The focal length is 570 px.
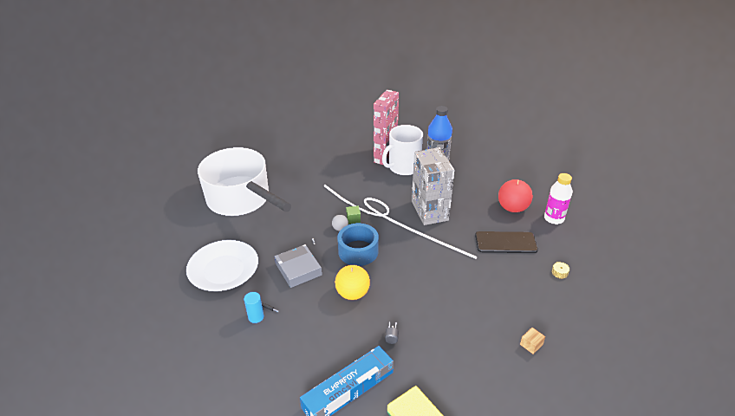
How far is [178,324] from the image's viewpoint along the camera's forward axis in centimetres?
118.8

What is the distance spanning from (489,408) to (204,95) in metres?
1.397

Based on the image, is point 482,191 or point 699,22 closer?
point 482,191

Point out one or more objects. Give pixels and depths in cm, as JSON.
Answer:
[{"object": "plug", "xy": [392, 334], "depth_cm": 112.8}, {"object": "box", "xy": [384, 122], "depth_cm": 152.3}, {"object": "phone", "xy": [505, 242], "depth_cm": 135.7}, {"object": "block", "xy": [353, 215], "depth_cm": 140.5}]

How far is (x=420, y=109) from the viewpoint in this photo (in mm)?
1846

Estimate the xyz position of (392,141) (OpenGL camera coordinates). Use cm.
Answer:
(6.7, 17.9, -153.3)

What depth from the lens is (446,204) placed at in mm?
1393

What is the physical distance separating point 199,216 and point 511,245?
780 mm

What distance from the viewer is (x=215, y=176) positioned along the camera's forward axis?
1534 mm

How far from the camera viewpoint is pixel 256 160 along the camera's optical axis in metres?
1.521

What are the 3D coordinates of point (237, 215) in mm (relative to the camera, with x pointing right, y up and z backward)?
(-333, -19, -1453)

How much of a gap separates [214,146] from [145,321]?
0.652 m

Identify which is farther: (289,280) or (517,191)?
(517,191)

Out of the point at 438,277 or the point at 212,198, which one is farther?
the point at 212,198

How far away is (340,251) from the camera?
1.316 meters

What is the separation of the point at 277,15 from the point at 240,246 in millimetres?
1458

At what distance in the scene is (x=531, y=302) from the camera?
122.5cm

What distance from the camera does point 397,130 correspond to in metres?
1.578
